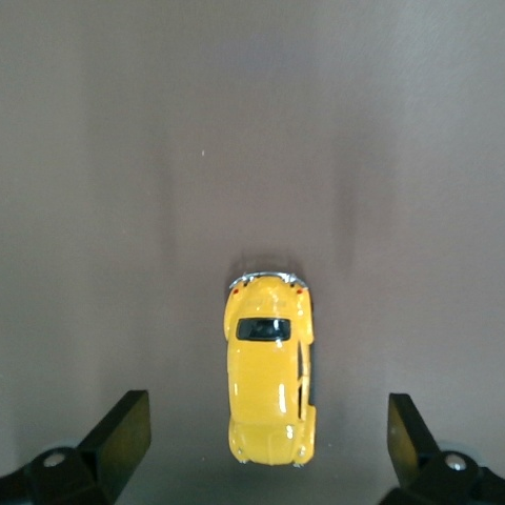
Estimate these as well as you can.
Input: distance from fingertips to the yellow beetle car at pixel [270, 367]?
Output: 1.2 inches
